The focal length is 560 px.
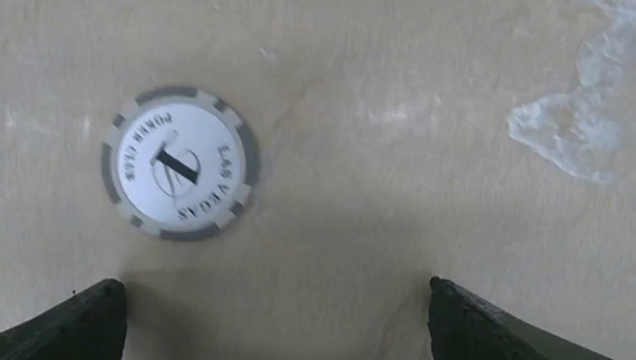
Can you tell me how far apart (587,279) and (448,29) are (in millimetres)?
77

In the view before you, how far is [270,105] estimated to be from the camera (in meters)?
0.147

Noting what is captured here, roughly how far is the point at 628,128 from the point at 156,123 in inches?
4.87

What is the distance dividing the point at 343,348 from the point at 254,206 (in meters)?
0.046

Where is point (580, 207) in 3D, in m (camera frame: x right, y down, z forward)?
(0.070, 0.008, 0.154)

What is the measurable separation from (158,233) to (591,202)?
0.116m

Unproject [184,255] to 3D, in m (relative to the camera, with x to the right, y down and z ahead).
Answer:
(-0.036, 0.020, 0.149)

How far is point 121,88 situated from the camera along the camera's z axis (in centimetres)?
14.4

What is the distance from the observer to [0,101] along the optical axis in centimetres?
14.2

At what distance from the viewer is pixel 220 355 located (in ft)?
0.500

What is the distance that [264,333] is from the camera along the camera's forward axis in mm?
153

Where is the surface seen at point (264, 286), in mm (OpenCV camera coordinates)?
(-15, 29, 151)

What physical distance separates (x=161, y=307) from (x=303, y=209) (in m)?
0.047

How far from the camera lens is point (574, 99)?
0.151 meters

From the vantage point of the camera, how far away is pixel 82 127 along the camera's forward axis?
0.473ft

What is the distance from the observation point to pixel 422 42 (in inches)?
5.80

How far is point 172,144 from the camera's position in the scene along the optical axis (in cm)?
14.4
